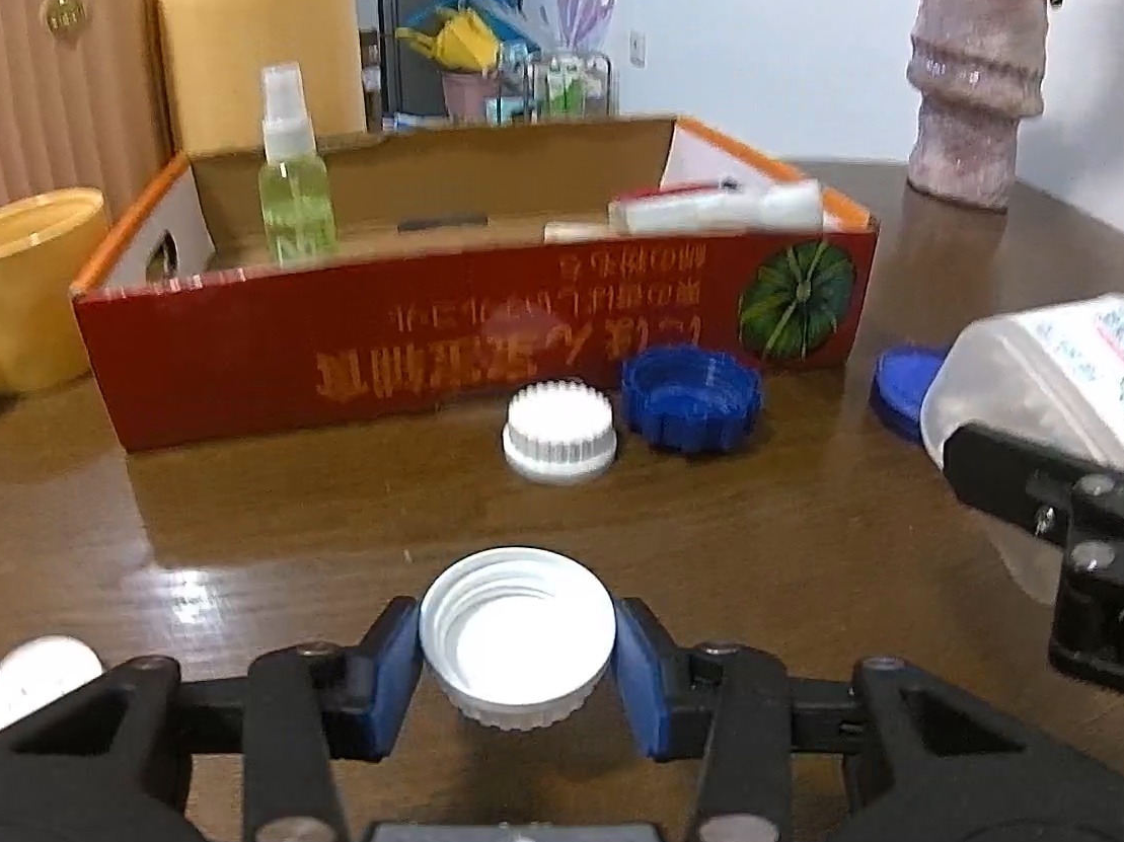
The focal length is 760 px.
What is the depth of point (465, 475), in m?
0.267
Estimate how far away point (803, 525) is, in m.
0.243
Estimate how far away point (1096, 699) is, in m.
0.170
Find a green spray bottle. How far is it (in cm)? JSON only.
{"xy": [296, 181], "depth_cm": 30.7}
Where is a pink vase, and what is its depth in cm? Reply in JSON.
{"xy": [975, 70], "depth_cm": 51.0}
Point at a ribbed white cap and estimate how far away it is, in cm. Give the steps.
Position in the image: (559, 432)
Edges: (502, 435), (616, 430)
Apparent size = √((616 - 502)² + (435 - 430)²) = 114 px
True size ≈ 4.0 cm
Depth = focal length · true size / apparent size = 760 · 4.0 / 114 = 26.7 cm
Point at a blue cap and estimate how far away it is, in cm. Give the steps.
Position in the image: (691, 384)
Edges: (620, 399), (762, 399)
Apparent size = 762 - 620 = 142 px
True size ≈ 5.3 cm
Depth = focal length · true size / apparent size = 760 · 5.3 / 142 = 28.4 cm
